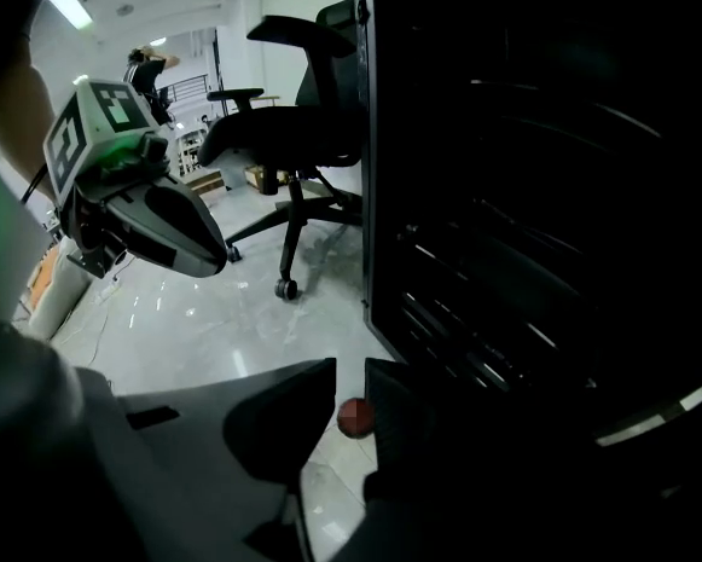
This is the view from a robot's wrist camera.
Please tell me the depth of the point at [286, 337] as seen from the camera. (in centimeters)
Approximately 46 cm
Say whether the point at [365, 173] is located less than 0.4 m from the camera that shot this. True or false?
True
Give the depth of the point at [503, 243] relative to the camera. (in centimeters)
Approximately 24 cm
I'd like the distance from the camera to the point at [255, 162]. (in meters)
Approximately 0.41 m
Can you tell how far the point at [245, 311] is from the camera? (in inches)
Approximately 21 in
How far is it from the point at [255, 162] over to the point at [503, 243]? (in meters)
Approximately 0.60 m
